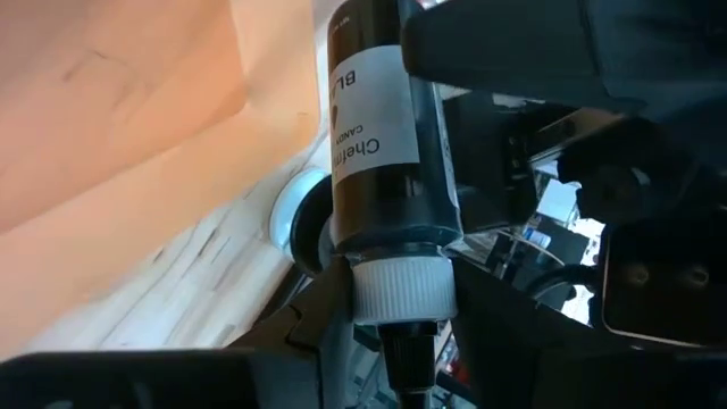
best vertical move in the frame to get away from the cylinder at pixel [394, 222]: down
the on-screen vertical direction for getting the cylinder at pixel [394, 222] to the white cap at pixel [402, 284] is down
